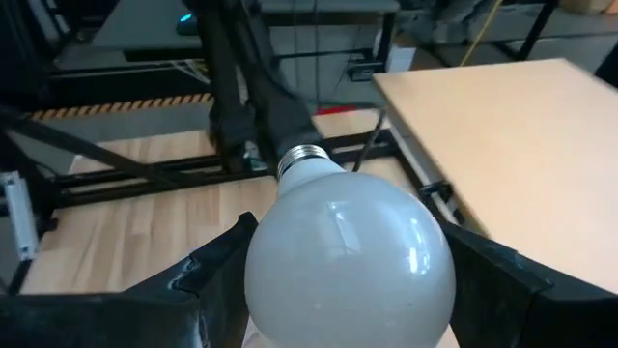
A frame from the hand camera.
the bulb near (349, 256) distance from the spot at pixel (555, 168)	88.2 centimetres
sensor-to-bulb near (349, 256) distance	7.3 centimetres
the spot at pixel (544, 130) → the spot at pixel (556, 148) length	7.6 centimetres
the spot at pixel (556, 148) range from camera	79.8 centimetres
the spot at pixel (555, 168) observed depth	74.2 centimetres
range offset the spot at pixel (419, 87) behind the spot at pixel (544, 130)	14.3 centimetres
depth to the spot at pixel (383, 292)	7.1 centimetres
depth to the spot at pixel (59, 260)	55.2 centimetres
